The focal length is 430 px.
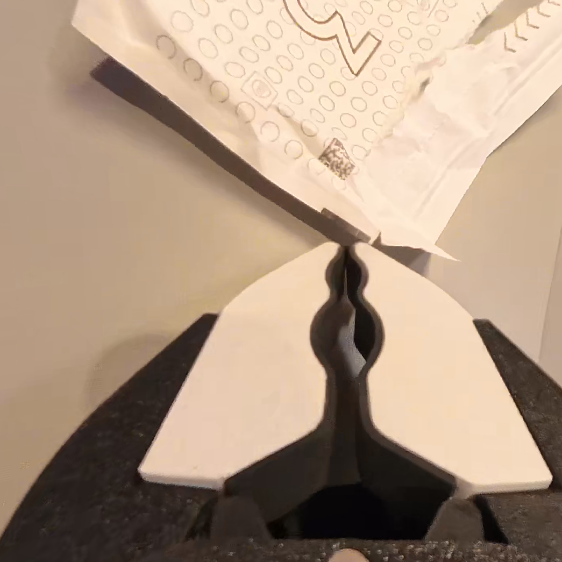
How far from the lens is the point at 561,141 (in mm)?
171

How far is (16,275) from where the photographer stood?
13.8 centimetres

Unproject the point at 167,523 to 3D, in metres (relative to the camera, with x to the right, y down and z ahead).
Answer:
(-0.014, 0.032, 0.062)

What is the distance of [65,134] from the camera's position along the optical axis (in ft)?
0.484

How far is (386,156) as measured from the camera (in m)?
0.143

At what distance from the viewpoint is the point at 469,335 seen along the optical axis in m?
0.086

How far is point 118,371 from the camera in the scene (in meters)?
0.136

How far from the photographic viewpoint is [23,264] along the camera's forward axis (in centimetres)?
13.9

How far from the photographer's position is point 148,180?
14.8 cm

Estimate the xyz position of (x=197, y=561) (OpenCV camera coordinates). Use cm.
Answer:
(-0.9, 3.3, 5.3)

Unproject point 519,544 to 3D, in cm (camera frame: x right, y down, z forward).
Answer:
(3.2, 3.5, 5.3)

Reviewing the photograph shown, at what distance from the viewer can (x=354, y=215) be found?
13.7 cm
